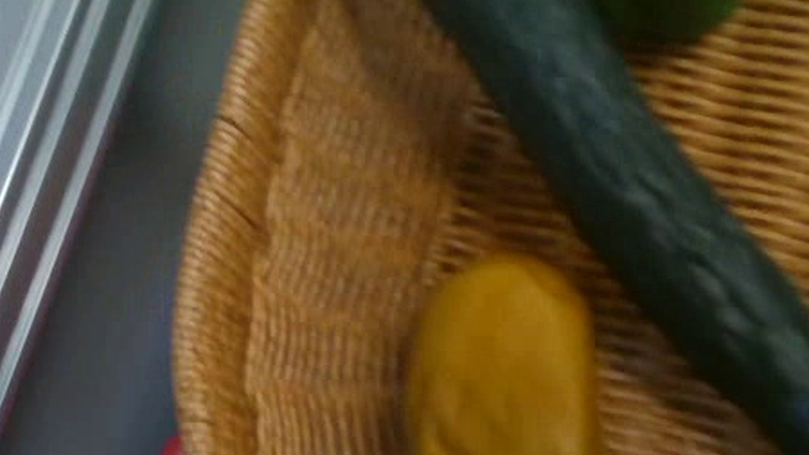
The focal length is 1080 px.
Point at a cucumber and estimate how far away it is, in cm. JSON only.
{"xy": [515, 9], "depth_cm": 27.3}
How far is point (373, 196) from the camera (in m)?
0.327
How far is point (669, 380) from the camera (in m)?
0.298
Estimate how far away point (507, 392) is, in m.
0.276
